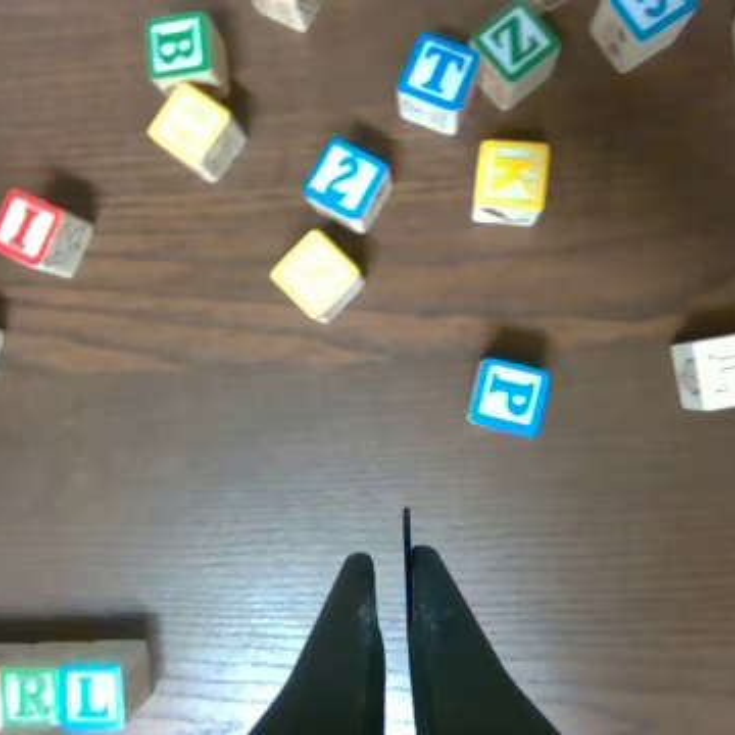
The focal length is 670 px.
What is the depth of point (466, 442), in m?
0.32
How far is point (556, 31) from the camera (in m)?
0.33
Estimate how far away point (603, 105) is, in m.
0.32
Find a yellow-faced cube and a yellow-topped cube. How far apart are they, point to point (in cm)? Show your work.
Yellow-faced cube: pixel (511, 190), depth: about 29.5 cm
Yellow-topped cube: pixel (192, 129), depth: about 30.9 cm
Difference in the image plane: about 15.0 cm
Depth difference = 30.9 - 29.5 = 1.4 cm
Distance = sqrt(difference in the image plane^2 + depth difference^2) = sqrt(15.0^2 + 1.4^2) = 15.1 cm
